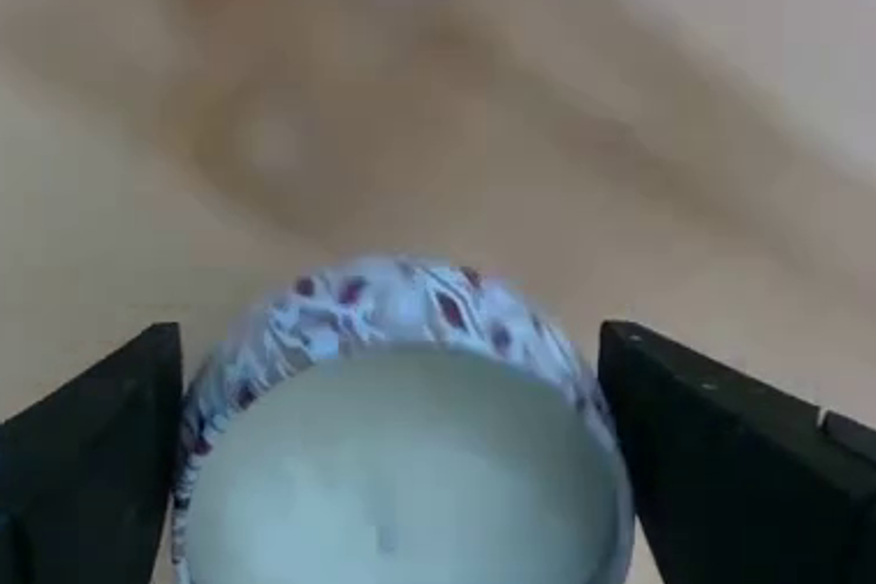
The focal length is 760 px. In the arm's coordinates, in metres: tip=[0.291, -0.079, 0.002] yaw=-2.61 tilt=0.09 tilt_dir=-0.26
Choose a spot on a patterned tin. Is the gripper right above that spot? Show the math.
Patterned tin: at (395, 460)
Where the gripper would land: (407, 368)
Offset right in the image: about -0.002 m
Offset up in the image: about -0.006 m
Image right, in the arm's axes = (cos(yaw), sin(yaw)) = (cos(-2.61), sin(-2.61)) = (-0.862, -0.507)
Image up, in the arm's axes = (-sin(yaw), cos(yaw)) = (0.507, -0.862)
Move = offset right * image right + offset up * image up = -0.002 * (-0.862, -0.507) + (-0.006) * (0.507, -0.862) = (-0.001, 0.006) m
Target = tip + move = (0.291, -0.079) + (-0.001, 0.006) = (0.290, -0.073) m
Distance to move = sqrt((-0.001)^2 + 0.006^2) = 0.006 m
Lined up (within 0.02 m)? 0.006 < 0.02, so yes
